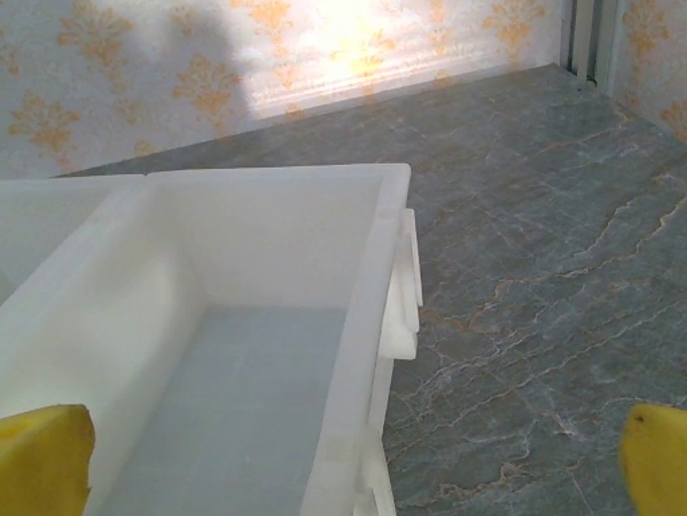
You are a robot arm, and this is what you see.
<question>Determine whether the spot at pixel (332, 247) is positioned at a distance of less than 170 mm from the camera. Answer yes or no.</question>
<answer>No.</answer>
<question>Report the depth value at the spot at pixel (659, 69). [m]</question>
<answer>0.404</answer>
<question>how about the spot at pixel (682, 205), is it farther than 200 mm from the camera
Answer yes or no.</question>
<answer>Yes.</answer>
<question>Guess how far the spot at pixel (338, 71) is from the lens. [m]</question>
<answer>0.469</answer>
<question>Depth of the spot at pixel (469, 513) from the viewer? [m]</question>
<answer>0.178</answer>
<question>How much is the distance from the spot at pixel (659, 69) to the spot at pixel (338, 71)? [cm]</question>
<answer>26.7</answer>
